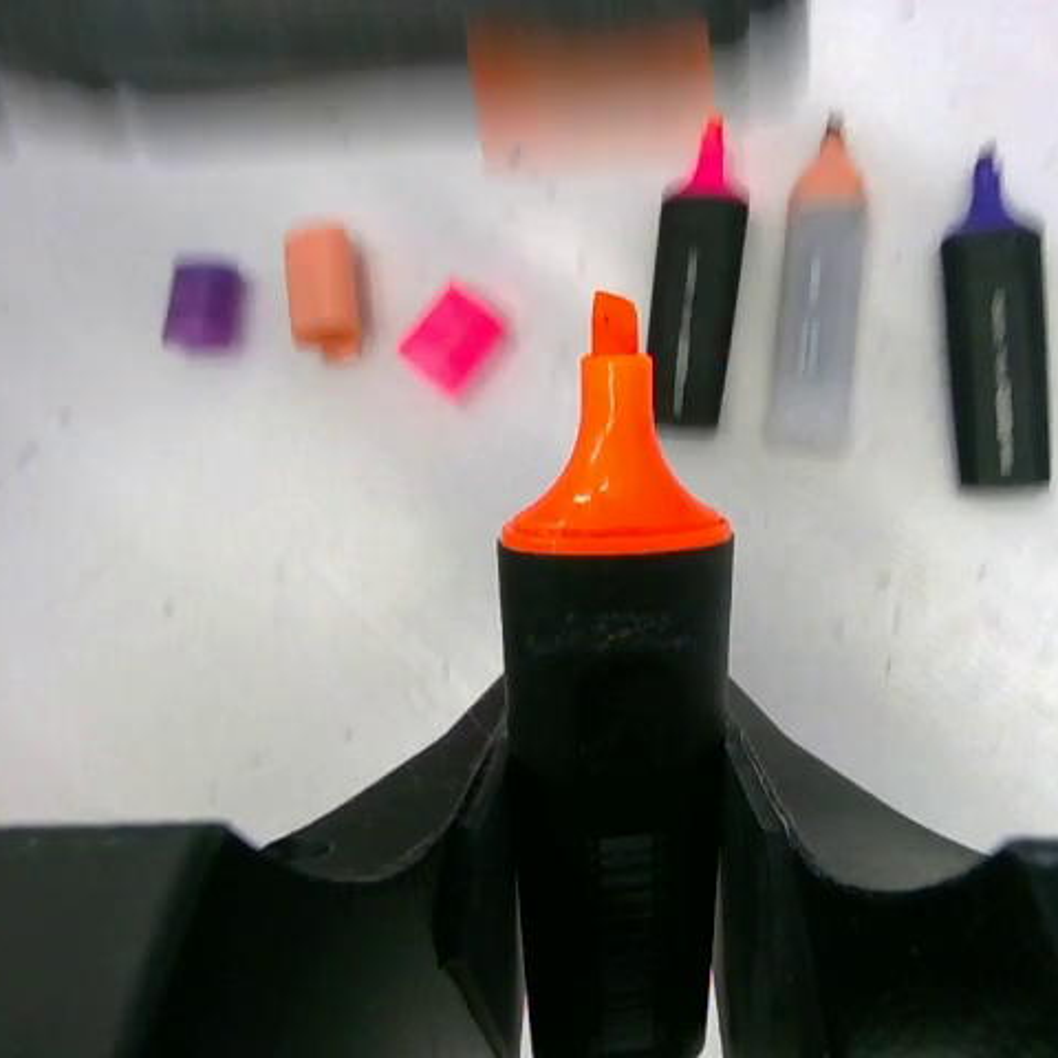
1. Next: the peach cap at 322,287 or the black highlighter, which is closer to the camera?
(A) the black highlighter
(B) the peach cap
(A) the black highlighter
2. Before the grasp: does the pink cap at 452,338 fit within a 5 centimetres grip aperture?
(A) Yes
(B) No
(A) Yes
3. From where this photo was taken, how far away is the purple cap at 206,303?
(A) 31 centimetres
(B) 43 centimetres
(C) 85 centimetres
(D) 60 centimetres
(A) 31 centimetres
